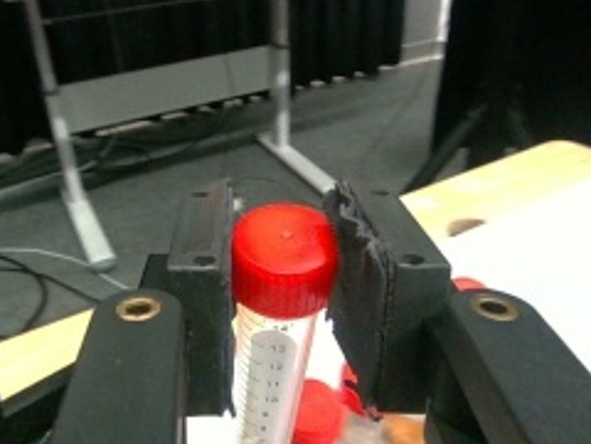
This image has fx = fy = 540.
camera to the red-capped tube seen at (279, 282) distance pls
I need it in cm. No need to be exact.
9
Point (40, 255) further away than point (163, 378)? (yes/no)
yes
Point (333, 430) — depth in cm? No need to be exact.
17
Tell me which of point (565, 3) and point (365, 297) is more distant from the lens.
point (565, 3)
